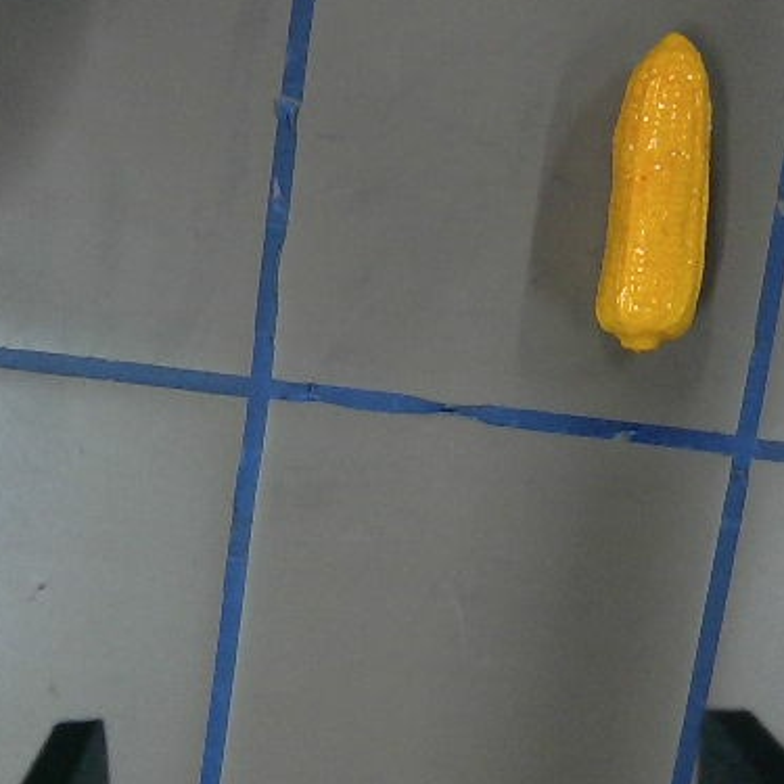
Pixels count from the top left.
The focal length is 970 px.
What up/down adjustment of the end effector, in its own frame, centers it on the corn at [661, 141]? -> 14.0cm up
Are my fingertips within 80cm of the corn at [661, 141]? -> yes
